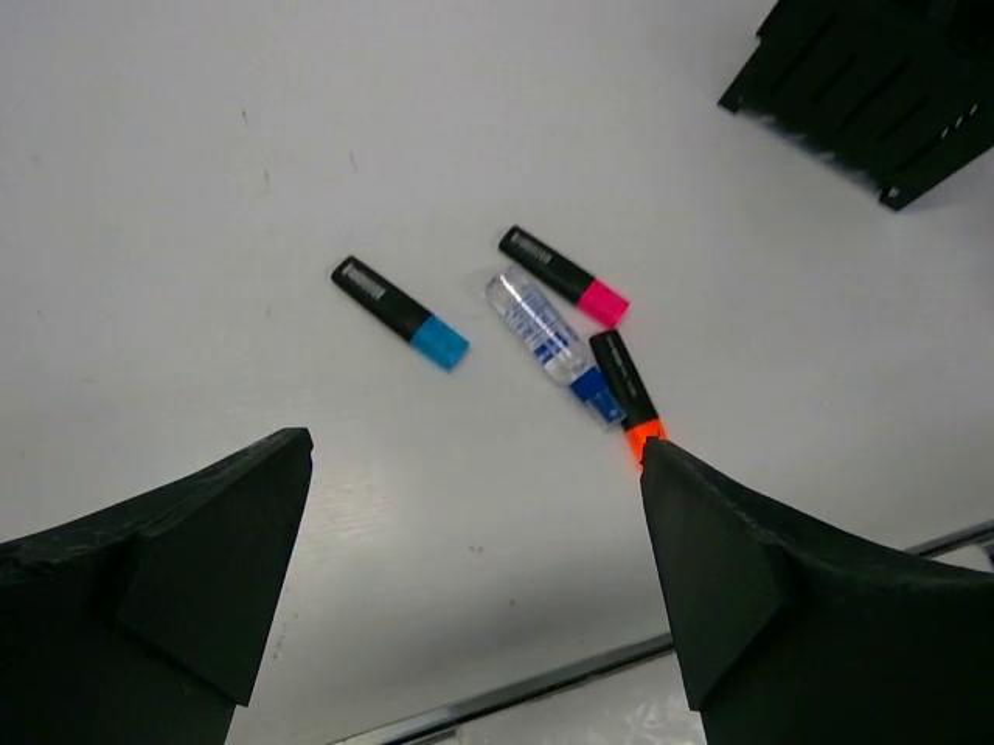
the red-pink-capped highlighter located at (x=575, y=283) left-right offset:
right: 6.0 cm
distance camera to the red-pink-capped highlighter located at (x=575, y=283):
44.1 cm
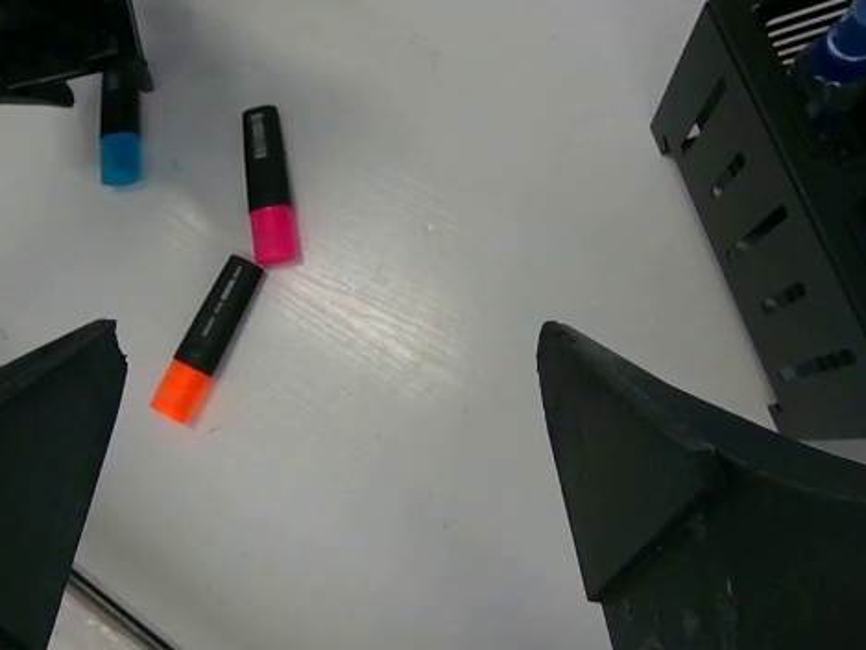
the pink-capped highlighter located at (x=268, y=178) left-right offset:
left: 5.0 cm
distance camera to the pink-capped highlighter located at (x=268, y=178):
45.2 cm
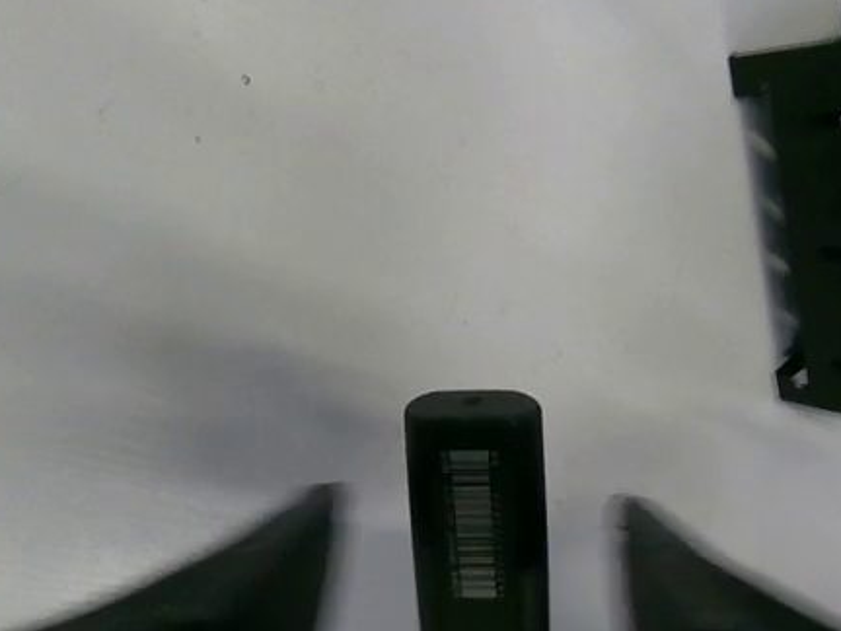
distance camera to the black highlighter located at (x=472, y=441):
13.1 cm
